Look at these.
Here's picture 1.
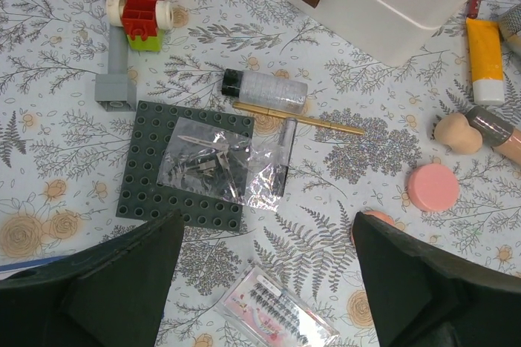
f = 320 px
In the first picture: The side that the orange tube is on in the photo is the right.
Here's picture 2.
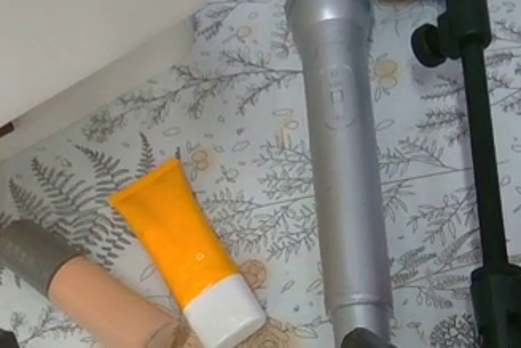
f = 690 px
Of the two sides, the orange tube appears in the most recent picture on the left.
